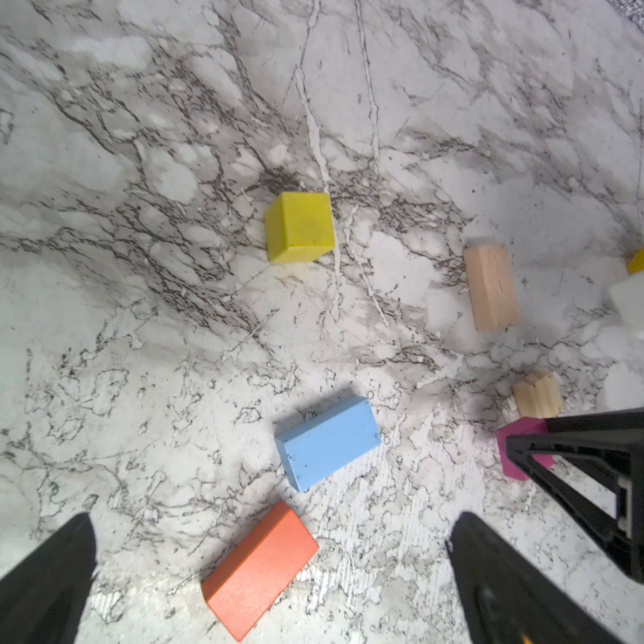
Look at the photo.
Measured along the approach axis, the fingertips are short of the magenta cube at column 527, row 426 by five inches.
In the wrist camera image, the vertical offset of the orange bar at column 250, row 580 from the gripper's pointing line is four inches down.
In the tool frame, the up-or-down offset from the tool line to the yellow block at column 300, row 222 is two inches up.
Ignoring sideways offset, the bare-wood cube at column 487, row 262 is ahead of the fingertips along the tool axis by eight inches.
